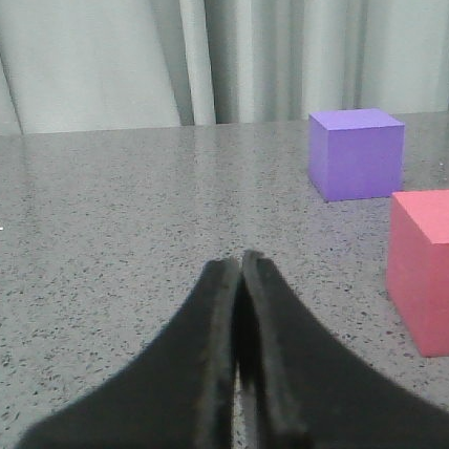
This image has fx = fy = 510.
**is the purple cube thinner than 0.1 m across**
yep

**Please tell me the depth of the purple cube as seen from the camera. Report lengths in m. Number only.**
0.400

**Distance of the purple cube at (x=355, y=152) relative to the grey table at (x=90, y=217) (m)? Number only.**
0.212

